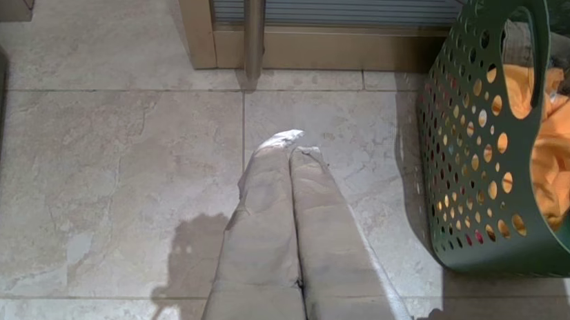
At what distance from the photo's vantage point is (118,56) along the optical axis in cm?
82.4

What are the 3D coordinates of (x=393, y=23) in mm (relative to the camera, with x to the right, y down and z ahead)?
(152, -194, 665)

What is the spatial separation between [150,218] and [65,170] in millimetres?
181

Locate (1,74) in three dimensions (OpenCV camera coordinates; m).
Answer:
(-0.496, -0.149, 0.744)

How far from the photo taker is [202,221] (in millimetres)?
723

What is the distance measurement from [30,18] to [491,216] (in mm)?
865

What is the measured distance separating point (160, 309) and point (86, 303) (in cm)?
12.1

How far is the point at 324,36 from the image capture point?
68.9cm

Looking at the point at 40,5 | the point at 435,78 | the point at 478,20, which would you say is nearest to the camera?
the point at 478,20

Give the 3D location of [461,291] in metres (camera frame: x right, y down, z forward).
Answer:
(0.271, 0.205, 0.709)

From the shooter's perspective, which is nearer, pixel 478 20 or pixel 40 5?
pixel 478 20

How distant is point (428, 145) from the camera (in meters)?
0.72

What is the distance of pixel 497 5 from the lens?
48.9 centimetres

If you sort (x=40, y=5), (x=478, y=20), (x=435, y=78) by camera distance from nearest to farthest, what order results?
(x=478, y=20) → (x=435, y=78) → (x=40, y=5)

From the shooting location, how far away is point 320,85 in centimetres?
81.3

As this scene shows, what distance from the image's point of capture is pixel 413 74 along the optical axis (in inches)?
32.56

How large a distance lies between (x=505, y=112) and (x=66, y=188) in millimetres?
661

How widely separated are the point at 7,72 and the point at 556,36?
90.2 centimetres

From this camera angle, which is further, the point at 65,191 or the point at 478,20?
the point at 65,191

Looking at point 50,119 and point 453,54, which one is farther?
point 50,119

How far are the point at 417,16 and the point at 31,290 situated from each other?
0.72 metres

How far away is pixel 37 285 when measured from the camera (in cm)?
68.4

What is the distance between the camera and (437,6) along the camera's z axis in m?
0.62
